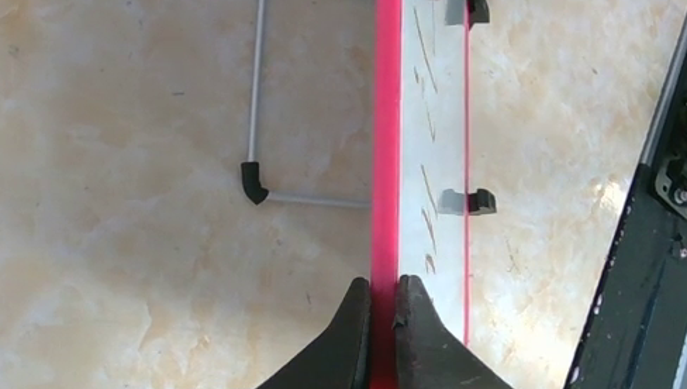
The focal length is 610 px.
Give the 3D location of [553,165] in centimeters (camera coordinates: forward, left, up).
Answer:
(49.4, -17.5, 2.4)

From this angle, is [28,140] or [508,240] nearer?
[28,140]

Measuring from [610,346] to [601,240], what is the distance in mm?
90

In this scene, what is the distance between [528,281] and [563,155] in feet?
0.371

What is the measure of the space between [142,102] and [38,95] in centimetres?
5.1

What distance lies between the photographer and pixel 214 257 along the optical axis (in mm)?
358

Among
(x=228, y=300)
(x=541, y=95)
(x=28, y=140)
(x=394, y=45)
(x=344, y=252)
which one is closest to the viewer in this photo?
(x=394, y=45)

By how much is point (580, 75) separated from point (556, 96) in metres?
0.039

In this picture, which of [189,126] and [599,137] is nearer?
[189,126]

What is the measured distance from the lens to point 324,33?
408 millimetres

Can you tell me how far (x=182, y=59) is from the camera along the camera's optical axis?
0.363 m

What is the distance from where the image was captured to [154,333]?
337 millimetres

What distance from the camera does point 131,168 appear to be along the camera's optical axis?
0.343m

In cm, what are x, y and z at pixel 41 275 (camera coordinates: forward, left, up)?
(31.7, 15.2, -4.1)

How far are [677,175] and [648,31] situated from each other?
14.3 centimetres

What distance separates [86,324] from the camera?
12.71 inches

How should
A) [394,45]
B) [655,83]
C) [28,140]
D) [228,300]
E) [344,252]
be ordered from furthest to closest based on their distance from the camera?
[655,83], [344,252], [228,300], [28,140], [394,45]

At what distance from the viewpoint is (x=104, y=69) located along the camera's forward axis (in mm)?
343

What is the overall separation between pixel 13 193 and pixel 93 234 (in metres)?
0.042

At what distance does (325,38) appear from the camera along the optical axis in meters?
0.408

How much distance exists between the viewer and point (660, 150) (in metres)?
0.550

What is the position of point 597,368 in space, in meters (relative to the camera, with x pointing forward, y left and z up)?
(0.487, -0.212, -0.145)

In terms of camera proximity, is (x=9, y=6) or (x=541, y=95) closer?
(x=9, y=6)
